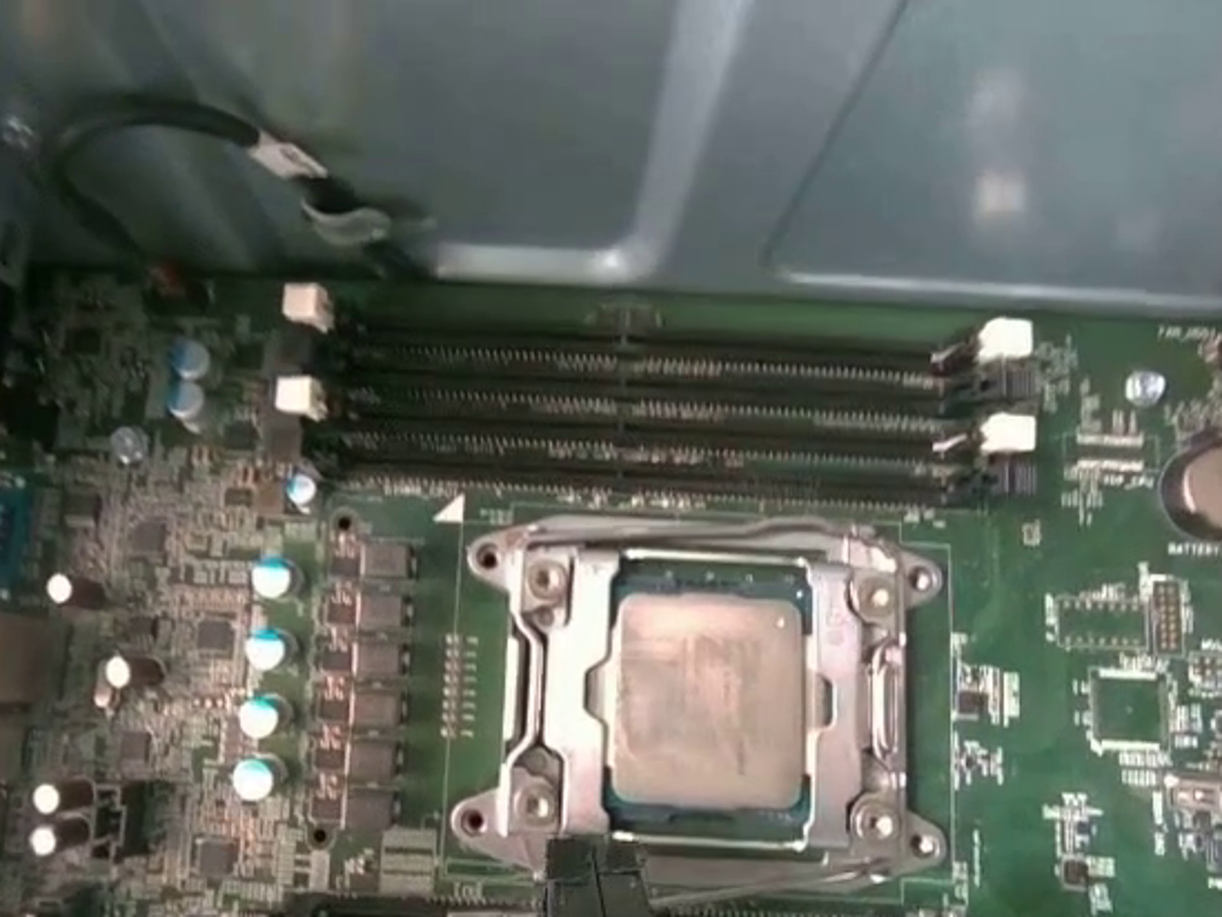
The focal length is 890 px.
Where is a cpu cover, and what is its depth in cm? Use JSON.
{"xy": [880, 688], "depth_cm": 18.2}
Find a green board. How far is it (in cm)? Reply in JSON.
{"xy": [1098, 713], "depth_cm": 18.8}
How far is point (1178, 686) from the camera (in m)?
0.189
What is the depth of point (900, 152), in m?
0.148
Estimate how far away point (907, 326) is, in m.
0.200
